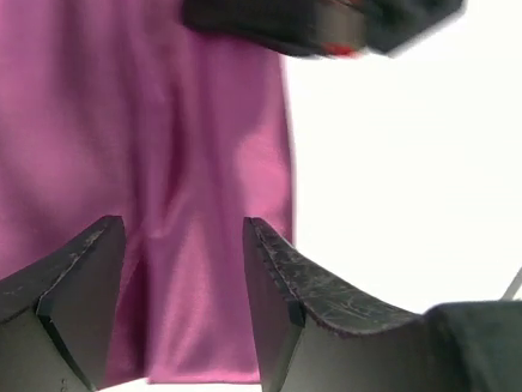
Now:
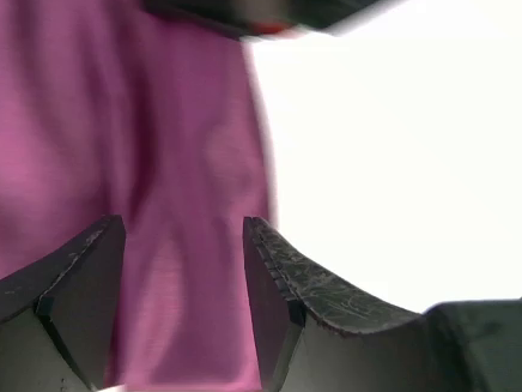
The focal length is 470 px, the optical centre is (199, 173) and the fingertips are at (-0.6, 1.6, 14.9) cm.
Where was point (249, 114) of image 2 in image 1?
[280, 122]
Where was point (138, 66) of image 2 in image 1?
[174, 74]
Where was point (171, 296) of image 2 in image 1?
[197, 291]
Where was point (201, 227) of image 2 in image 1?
[227, 227]
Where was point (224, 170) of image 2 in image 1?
[252, 175]
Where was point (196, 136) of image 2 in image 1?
[228, 141]
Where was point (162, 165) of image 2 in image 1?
[192, 167]
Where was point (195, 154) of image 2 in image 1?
[226, 158]
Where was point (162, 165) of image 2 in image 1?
[192, 167]
